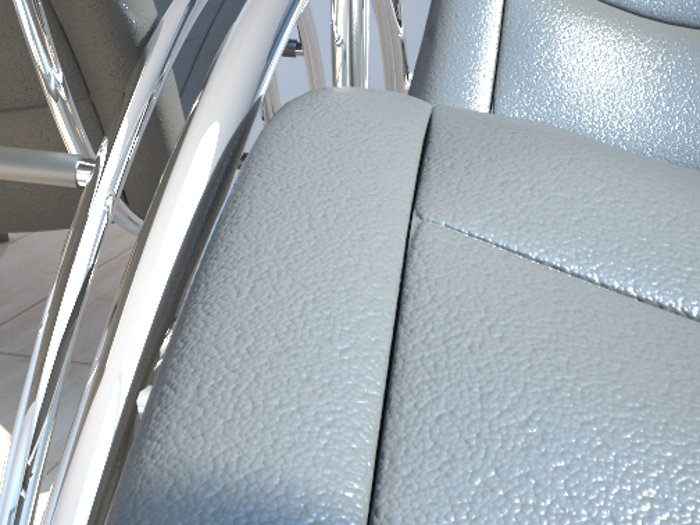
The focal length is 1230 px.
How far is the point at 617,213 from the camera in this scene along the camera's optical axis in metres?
0.51

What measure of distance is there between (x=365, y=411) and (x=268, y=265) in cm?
8

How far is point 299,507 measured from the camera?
338mm

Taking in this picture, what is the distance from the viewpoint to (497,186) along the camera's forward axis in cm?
51

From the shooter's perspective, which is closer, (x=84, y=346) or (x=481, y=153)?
(x=481, y=153)

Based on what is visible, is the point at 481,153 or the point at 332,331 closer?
the point at 332,331

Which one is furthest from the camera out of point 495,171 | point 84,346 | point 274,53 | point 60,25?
point 84,346

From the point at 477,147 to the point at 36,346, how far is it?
59cm

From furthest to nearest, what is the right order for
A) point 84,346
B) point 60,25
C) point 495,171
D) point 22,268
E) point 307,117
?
point 22,268 → point 84,346 → point 60,25 → point 307,117 → point 495,171

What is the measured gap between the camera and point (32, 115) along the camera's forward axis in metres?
1.38

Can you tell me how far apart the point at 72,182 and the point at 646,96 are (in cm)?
60

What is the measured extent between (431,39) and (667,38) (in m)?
0.26

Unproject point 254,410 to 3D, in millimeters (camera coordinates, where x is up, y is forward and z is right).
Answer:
(-44, 368, -28)

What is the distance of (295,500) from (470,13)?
1037 mm

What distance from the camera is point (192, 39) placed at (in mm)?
1874

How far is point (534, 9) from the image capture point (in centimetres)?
132

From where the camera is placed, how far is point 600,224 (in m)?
0.50

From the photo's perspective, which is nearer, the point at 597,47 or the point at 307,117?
the point at 307,117

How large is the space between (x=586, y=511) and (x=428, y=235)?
143mm

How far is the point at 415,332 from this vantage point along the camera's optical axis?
0.41 metres

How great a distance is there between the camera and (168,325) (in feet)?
1.75

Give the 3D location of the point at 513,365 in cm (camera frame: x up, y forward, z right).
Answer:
(-3, 40, 5)

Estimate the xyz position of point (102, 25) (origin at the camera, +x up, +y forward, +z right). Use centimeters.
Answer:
(24, 121, -25)
